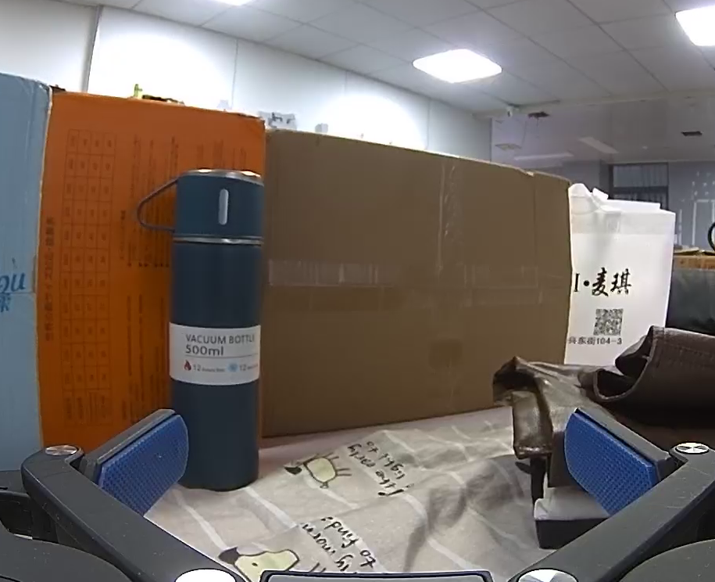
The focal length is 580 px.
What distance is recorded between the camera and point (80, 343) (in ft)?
1.355

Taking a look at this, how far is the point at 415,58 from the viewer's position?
4.638m

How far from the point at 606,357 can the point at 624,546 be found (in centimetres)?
86.6

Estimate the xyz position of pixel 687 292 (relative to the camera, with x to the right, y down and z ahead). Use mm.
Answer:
(1096, 16, 1724)

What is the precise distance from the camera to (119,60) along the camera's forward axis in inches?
145.71

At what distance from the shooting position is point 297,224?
20.93 inches

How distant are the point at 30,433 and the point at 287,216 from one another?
29.4 cm

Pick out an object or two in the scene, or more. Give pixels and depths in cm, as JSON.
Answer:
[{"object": "printed sheet", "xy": [425, 483], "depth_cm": 36.6}]

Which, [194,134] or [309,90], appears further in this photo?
[309,90]

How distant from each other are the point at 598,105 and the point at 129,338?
565.6 cm

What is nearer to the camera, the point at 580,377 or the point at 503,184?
the point at 580,377

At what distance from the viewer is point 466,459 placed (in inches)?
18.11

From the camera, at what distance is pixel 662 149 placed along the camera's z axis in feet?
17.266

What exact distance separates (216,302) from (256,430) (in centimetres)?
10.1

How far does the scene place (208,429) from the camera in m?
0.394

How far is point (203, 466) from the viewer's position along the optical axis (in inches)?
15.39

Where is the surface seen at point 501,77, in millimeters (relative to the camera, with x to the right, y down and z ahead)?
(1282, -1910, 4865)

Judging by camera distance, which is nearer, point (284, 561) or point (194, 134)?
point (284, 561)
